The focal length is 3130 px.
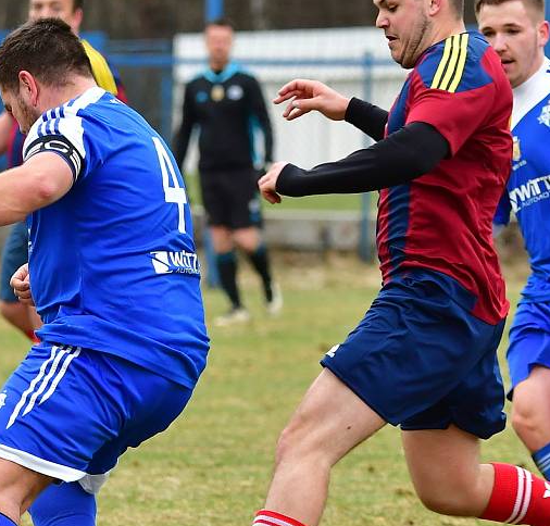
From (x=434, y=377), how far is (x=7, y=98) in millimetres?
1366

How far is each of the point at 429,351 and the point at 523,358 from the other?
2529mm

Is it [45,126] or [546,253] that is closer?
[45,126]

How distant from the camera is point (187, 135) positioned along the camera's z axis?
2576cm

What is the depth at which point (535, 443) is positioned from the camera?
10.6m

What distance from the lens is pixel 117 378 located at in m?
8.05

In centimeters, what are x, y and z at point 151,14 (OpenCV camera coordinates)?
(-242, -488, 6156)

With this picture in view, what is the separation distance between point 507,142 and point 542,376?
7.11 ft

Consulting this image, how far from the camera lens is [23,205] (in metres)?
7.61

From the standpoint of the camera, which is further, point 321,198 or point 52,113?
point 321,198

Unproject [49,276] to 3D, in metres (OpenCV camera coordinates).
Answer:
(-0.60, 0.04, 8.29)

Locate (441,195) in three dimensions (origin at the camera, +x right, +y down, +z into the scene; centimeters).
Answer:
(45, -18, 848)

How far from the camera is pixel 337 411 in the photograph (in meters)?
8.20

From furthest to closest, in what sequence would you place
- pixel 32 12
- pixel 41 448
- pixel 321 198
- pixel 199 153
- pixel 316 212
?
1. pixel 321 198
2. pixel 316 212
3. pixel 199 153
4. pixel 32 12
5. pixel 41 448

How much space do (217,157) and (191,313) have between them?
1753 centimetres

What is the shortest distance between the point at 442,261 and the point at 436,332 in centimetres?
22

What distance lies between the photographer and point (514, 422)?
34.9ft

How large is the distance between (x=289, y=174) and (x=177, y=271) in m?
0.51

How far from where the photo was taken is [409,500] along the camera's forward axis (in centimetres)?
1317

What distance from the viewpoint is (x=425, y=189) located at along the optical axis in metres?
8.47

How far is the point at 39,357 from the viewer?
808cm

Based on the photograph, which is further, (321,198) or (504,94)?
(321,198)

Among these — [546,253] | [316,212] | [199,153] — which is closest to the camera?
[546,253]
